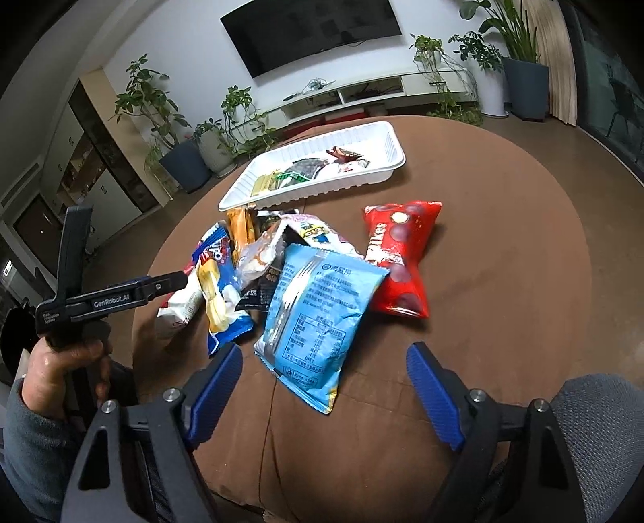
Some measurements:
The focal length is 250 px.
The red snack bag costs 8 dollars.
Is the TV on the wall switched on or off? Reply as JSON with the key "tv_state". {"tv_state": "off"}
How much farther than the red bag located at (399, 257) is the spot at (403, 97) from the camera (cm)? 143.6
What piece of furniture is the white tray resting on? The white tray is on the round brown table.
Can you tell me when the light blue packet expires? I can't tell the light blue packet's expiry date from this photo.
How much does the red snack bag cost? The red snack bag costs 8 dollars.
